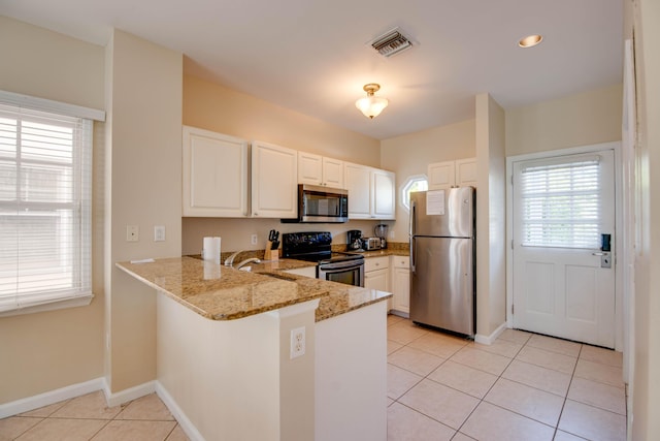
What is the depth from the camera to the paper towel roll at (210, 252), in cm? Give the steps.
Opposite edges: (216, 236), (216, 263)
True size across the view ≈ 20.1 cm
Size in pixels = 263 − 236 = 27 px
Focal length ≈ 290 px
Distance from the camera = focal length × true size / size in pixels = 290 × 20.1 / 27 = 215.9 cm
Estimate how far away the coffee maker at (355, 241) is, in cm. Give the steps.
Opposite edges: (354, 229), (354, 250)
True size across the view ≈ 31.8 cm
Size in pixels = 250 − 229 = 21 px
Distance from the camera = focal length × true size / size in pixels = 290 × 31.8 / 21 = 439.1 cm
